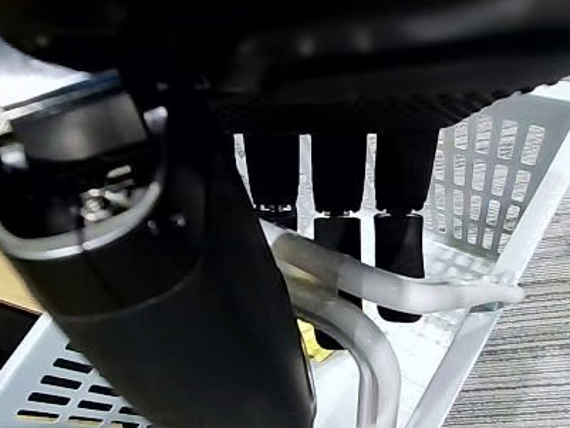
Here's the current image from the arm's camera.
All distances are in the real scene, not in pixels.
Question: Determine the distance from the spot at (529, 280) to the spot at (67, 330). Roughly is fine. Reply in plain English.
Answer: Estimated: 635 mm.

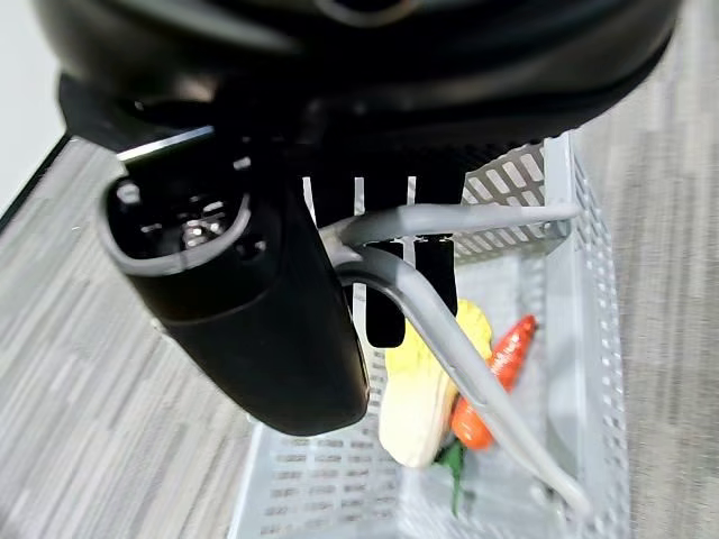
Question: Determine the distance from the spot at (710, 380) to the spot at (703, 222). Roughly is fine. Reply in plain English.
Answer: Estimated: 262 mm.

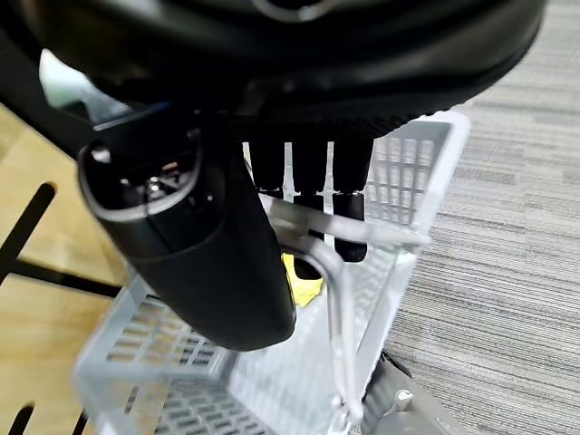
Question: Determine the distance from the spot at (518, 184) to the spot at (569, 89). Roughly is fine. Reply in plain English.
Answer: Estimated: 362 mm.

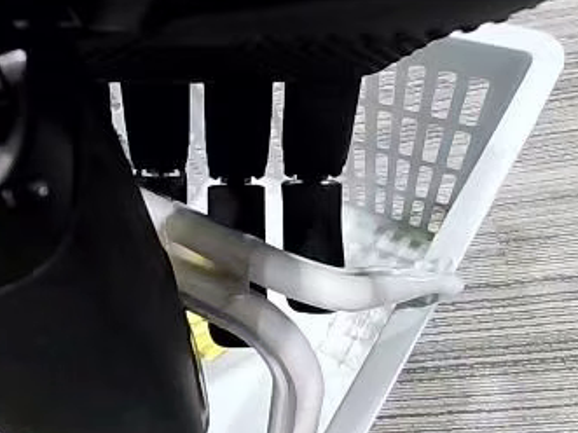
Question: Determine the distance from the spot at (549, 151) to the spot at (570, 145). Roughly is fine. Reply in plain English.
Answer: Estimated: 24 mm.

